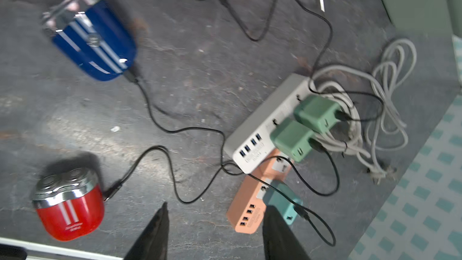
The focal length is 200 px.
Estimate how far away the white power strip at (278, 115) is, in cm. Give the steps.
Physical span ~ 14.8 cm
Edges: (233, 161), (308, 85)
Apparent span = sqrt((308 - 233)**2 + (161 - 85)**2) = 107 px
Distance from the camera = focal length * physical span / apparent span = 200 * 14.8 / 107 = 27.7 cm
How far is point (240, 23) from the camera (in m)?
0.25
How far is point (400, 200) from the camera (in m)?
0.64
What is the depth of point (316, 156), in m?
0.40
